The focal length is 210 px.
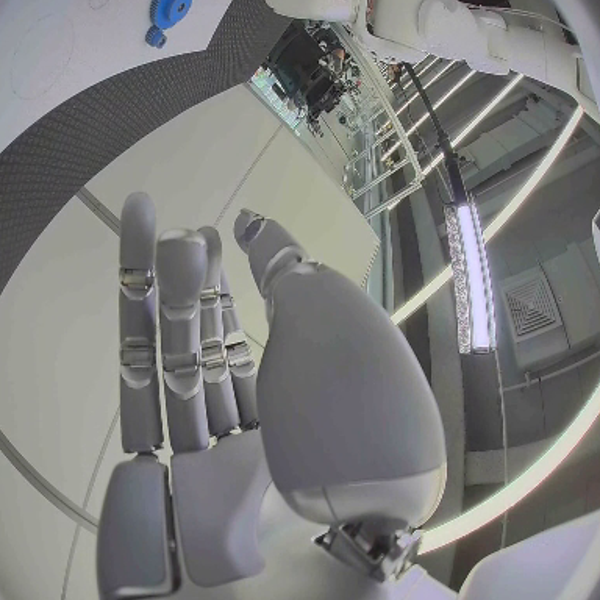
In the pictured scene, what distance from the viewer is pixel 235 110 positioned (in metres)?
0.980

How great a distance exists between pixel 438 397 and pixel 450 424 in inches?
8.58

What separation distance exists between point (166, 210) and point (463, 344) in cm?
124.7

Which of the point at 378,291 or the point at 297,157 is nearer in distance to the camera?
the point at 297,157

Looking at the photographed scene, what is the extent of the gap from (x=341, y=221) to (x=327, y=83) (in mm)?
965

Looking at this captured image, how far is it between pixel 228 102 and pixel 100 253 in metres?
0.942

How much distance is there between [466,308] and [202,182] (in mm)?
1171

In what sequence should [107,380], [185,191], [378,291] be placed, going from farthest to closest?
[378,291] > [185,191] > [107,380]

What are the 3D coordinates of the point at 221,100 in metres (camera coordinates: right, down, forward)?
(-0.425, -0.914, 0.937)

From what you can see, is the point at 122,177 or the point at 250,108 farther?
the point at 250,108

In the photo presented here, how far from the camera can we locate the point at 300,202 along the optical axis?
1.192 m

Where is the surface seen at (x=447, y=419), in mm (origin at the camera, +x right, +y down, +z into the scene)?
(1206, 756, 1375)

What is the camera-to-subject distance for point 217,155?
3.146 ft

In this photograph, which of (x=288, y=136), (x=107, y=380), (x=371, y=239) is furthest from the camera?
(x=371, y=239)

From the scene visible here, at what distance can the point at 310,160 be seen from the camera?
120.1cm

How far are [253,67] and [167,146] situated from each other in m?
0.644

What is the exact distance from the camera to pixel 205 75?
1.004ft

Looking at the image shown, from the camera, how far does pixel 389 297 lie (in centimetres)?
216.0

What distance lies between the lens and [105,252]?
68.5 centimetres

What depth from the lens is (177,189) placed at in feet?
2.877

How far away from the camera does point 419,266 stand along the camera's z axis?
2251 mm

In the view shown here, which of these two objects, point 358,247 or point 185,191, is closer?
point 185,191

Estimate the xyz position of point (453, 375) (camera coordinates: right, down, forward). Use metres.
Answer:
(1.327, 0.508, 1.505)
